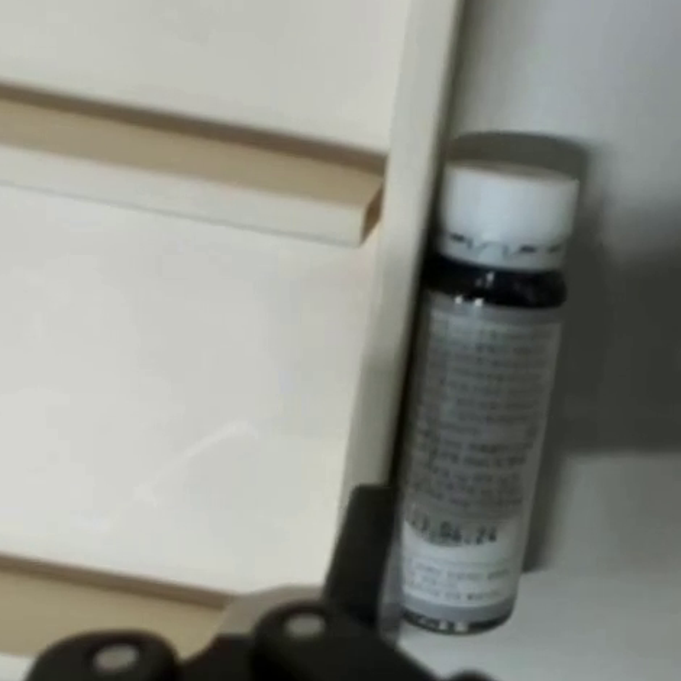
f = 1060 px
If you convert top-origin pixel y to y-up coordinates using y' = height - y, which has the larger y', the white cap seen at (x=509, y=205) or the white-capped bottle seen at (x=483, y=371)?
The white cap
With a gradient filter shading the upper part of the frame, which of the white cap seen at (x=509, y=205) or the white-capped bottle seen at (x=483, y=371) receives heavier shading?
The white cap
